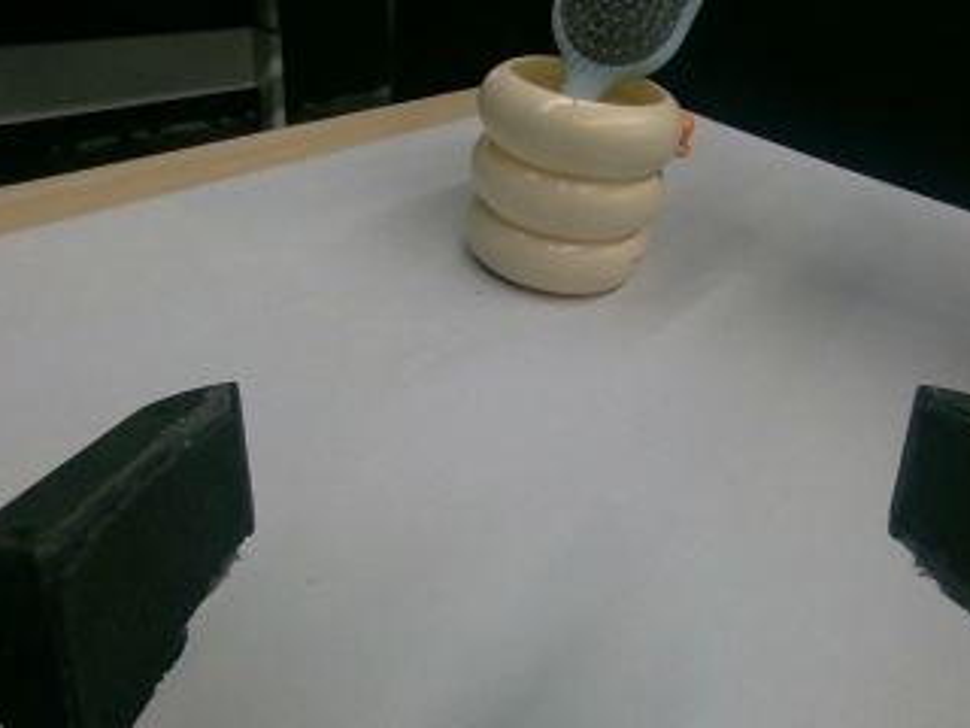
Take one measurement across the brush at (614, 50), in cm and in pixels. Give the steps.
Actual size ≈ 5.7 cm
Edges: (559, 50), (677, 50)
Size in pixels = 677 - 559 = 118 px
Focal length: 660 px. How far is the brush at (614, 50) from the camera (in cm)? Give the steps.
Depth = focal length × actual size / size in pixels = 660 × 5.7 / 118 = 31.9 cm
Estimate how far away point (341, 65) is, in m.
2.22
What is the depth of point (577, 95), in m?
0.32
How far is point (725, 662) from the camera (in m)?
0.20
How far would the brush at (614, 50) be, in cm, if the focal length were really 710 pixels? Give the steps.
Depth = focal length × actual size / size in pixels = 710 × 5.7 / 118 = 34.3 cm
